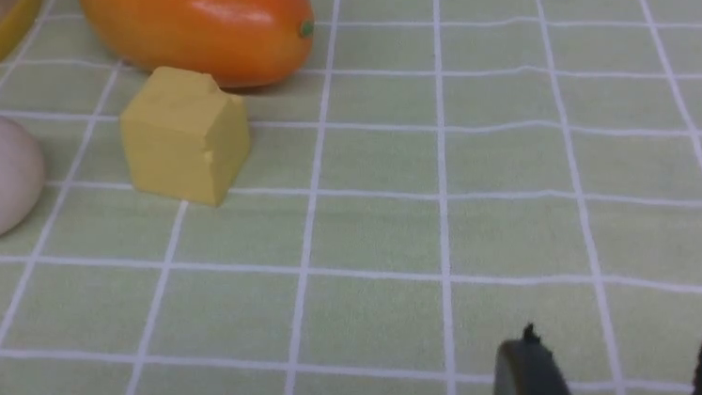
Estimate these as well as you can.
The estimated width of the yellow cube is 5.2 centimeters.
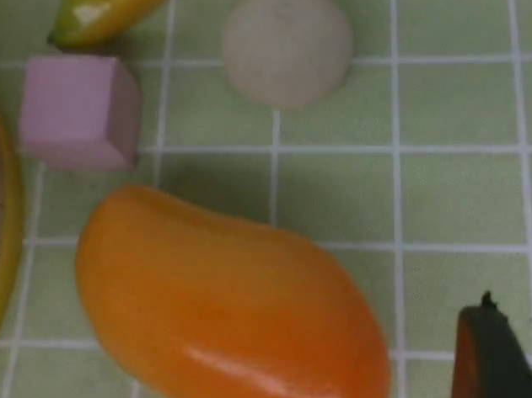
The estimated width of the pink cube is 4.7 centimeters.
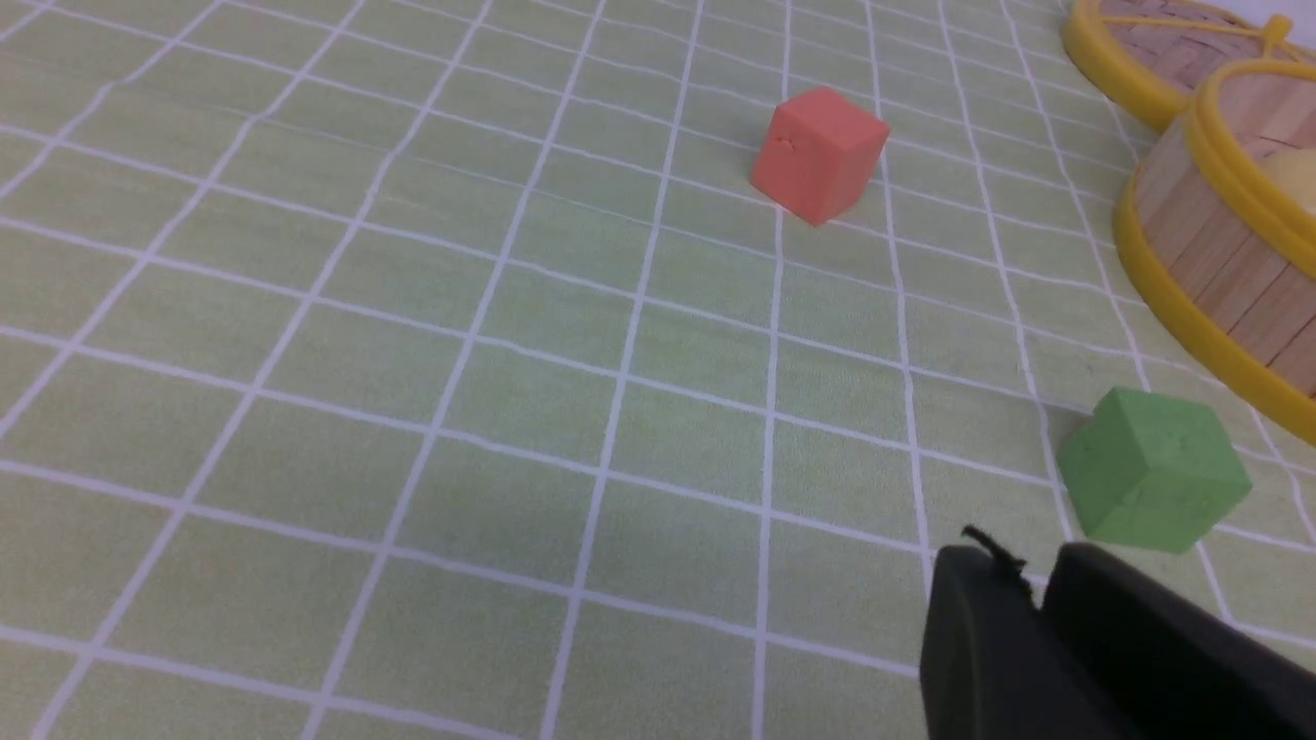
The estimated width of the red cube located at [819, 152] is 4.8 centimeters.
